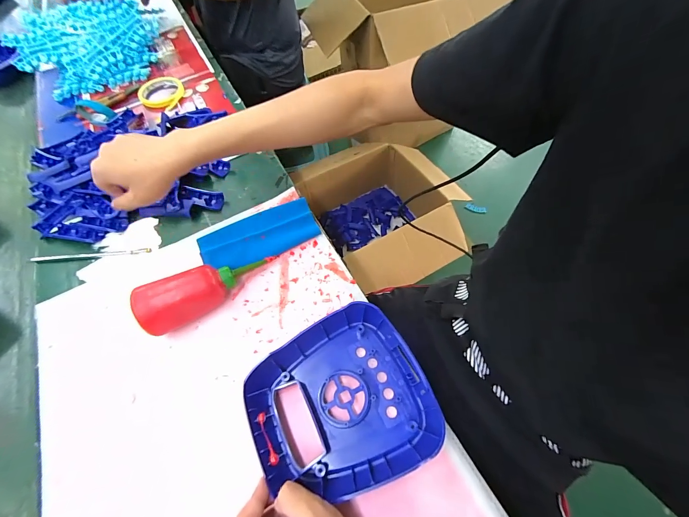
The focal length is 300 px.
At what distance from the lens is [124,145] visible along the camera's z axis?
347 mm

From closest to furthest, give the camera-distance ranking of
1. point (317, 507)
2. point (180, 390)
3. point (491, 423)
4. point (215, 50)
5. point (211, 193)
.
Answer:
1. point (317, 507)
2. point (180, 390)
3. point (491, 423)
4. point (211, 193)
5. point (215, 50)

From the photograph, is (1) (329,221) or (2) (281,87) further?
(1) (329,221)

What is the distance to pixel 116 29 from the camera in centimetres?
68.4

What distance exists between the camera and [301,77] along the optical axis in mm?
1079

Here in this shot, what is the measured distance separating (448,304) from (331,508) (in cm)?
31.8

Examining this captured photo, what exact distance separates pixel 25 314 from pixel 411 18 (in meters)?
1.213

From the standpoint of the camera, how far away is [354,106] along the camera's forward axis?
332mm

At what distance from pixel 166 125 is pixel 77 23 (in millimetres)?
374

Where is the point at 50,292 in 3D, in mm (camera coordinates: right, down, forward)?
(-431, 50, 438)

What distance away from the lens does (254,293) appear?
16.27 inches

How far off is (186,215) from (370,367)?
37.2 cm

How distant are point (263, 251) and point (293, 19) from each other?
955 mm

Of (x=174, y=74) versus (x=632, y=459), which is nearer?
(x=632, y=459)

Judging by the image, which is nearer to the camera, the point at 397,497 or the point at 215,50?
the point at 397,497

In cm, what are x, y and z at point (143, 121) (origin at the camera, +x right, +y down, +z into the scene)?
(-41.7, -28.4, 62.3)

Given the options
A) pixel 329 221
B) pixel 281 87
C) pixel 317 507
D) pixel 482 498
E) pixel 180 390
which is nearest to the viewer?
pixel 317 507

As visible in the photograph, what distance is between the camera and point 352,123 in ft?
1.133

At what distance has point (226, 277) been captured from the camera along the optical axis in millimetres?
390

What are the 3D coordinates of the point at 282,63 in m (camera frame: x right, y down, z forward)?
(-0.209, -0.661, 1.014)

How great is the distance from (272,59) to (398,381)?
1.086m

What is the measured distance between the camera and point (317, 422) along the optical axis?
12.45 inches

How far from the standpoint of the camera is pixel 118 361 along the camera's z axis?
37.9 cm
